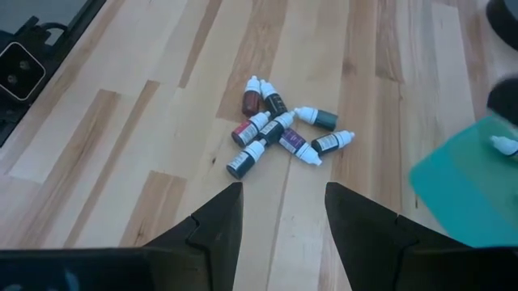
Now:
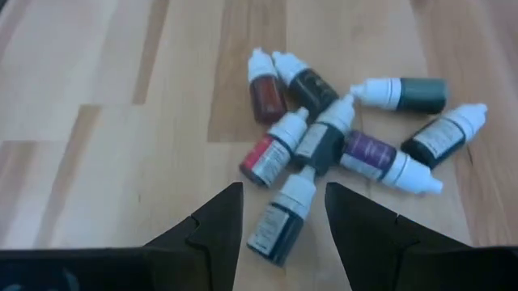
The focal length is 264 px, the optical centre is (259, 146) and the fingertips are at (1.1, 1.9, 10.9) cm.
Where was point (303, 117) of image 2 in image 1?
[267, 116]
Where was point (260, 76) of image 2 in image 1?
[250, 90]
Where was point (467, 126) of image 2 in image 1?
[341, 140]
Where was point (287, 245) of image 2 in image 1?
[246, 168]
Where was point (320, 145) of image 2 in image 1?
[272, 130]
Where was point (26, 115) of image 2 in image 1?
[114, 77]
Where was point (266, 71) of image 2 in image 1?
[254, 89]
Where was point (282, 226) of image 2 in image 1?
[245, 158]
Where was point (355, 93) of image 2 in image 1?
[296, 111]
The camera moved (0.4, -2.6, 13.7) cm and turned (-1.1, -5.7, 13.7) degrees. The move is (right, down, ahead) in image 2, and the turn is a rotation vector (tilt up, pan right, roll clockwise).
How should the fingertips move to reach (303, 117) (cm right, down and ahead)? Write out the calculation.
In image 1: (267, 116)
Lens distortion: small
With the camera's turn undone = (267, 116) rotated by (1.1, 5.7, -13.7) degrees = (285, 106)
Disparity in x = 285 − 303 = -18 px
Pixels from centre = 285 − 259 = 26 px
Depth = (focal length × move right − pixels from centre × move ahead) / disparity = (264 × 0.4 − 26 × 13.7) / (-18) = (105.6 − 356.2) / (-18) = -250.6 / (-18) = 13.9 cm
Right of the camera = (x − centre x) × depth / focal length = (303 − 259) × 13.9 / 264 = 2.3 cm
Down from the camera = (y − centre y) × depth / focal length = (117 − 146) × 13.9 / 264 = -1.5 cm
Offset = (right, down, depth) − fingertips = (2.3, -1.5, 13.9) − (1.1, 1.9, 10.9) = (1.2, -3.4, 3.0) cm
Between the fingers? no
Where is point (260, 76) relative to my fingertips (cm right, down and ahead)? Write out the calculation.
In image 1: (250, 90)
Lens distortion: small
With the camera's turn undone = (250, 90) rotated by (1.1, 5.7, -13.7) degrees = (262, 85)
Disparity in y = 85 − 76 = 9 px, too small to triangulate
Depth ≈ 14.8 cm
Right of the camera = (x − centre x) × depth / focal length = (260 − 259) × 14.8 / 264 = 0.1 cm
Down from the camera = (y − centre y) × depth / focal length = (76 − 146) × 14.8 / 264 = -3.9 cm
Offset = (right, down, depth) − fingertips = (0.1, -3.9, 14.8) − (1.1, 1.9, 10.9) = (-1.0, -5.8, 3.9) cm
Between the fingers? no
